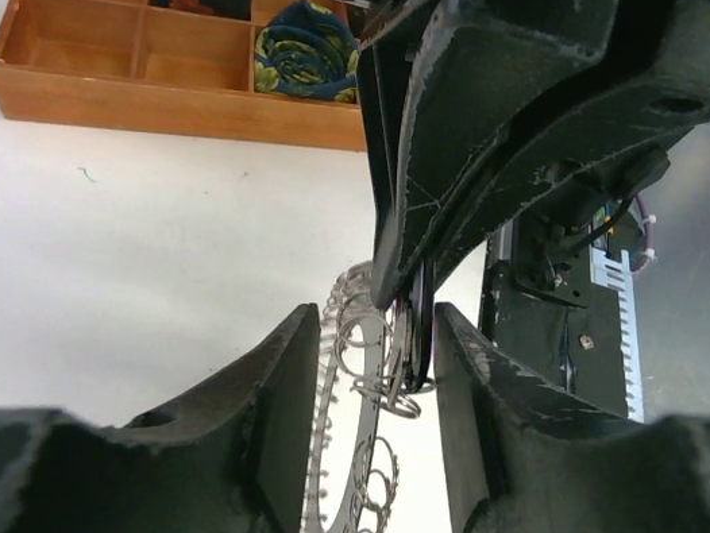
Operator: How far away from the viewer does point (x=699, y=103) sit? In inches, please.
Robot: 2.9 inches.
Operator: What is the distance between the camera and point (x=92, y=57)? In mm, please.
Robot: 431 millimetres.
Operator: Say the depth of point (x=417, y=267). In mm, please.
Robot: 142 millimetres.
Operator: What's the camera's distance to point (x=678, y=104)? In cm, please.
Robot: 7.6 centimetres.
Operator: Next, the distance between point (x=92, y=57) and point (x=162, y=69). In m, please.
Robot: 0.054 metres.
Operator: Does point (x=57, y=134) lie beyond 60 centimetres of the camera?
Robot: No.
